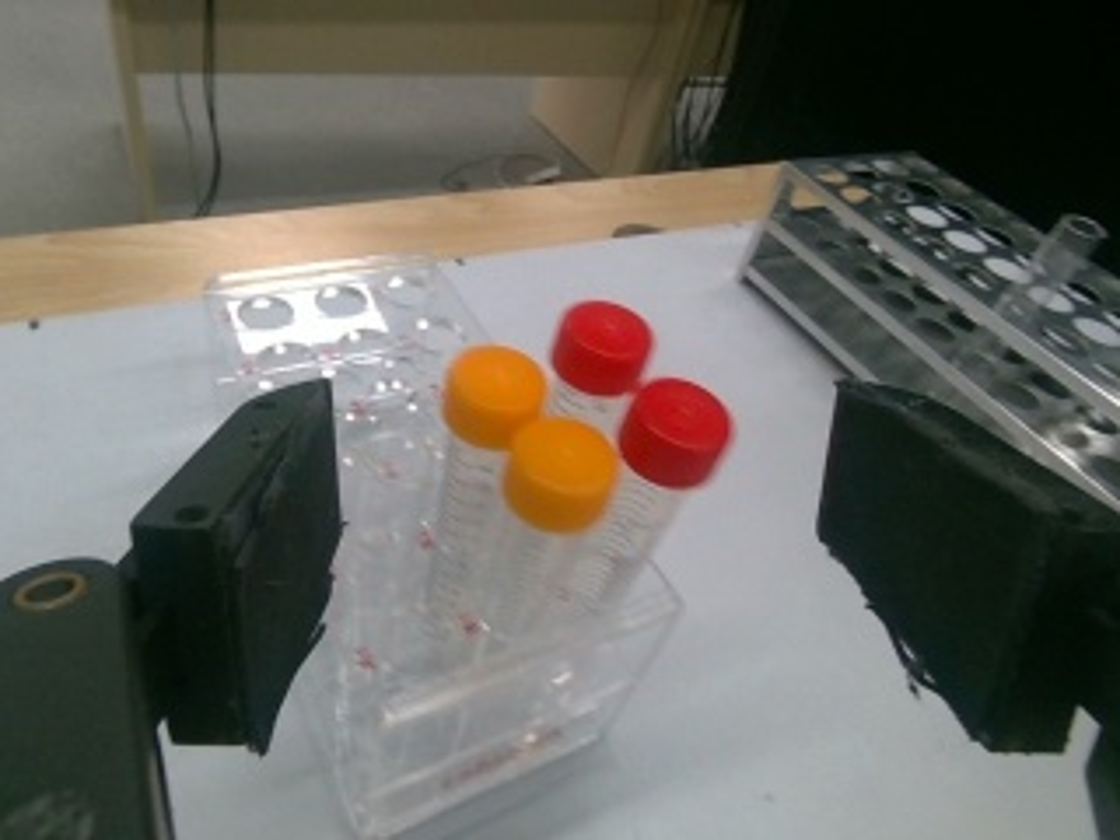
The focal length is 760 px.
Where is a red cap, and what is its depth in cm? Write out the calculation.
Position in the image: (677, 425)
Edge pixels: (650, 481), (697, 388)
Apparent size = √((697 - 650)² + (481 - 388)²) = 104 px
True size ≈ 2.1 cm
Depth = focal length × true size / apparent size = 760 × 2.1 / 104 = 15.3 cm
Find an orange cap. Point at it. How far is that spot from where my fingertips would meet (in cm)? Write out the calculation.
Where the fingertips would meet: pixel (571, 433), depth ≈ 11.2 cm
Orange cap: pixel (561, 460), depth ≈ 13.9 cm
Forward = object depth - fingertip depth = 13.9 - 11.2 = 2.7 cm
Right of the fingertips ≈ 0.1 cm
Down from the fingertips ≈ 0.5 cm
Distance = √(forward² + right² + down²) = √(2.7² + 0.1² + 0.5²) = 2.7 cm
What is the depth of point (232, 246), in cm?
41.5
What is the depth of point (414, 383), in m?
0.224
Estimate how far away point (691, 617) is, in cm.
26.5
